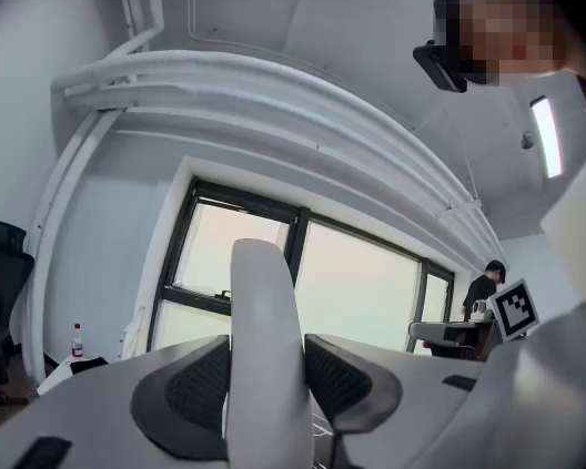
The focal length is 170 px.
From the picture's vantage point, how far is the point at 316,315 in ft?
4.241

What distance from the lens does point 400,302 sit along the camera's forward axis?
160.4cm

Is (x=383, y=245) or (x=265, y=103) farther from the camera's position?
(x=383, y=245)

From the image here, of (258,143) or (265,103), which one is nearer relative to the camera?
(265,103)

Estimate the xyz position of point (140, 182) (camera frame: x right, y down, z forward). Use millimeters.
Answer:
(-930, -359, 782)

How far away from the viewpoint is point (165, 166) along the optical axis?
33.70 inches

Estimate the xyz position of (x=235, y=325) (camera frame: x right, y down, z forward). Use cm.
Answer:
(-3.6, 5.9, 9.4)

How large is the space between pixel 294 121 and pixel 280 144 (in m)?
0.241

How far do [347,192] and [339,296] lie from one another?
0.864 metres

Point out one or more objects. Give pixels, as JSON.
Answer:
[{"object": "white telephone handset", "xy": [269, 370]}]

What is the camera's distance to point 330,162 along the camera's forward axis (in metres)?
1.145

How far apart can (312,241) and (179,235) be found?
1.062 meters

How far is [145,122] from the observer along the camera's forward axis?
835 mm

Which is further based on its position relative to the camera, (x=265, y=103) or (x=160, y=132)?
(x=160, y=132)

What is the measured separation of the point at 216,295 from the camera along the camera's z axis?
1.110 m

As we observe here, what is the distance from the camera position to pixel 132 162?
0.788 meters

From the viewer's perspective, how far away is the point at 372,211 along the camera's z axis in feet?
4.163

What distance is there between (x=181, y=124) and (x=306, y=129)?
84.7cm
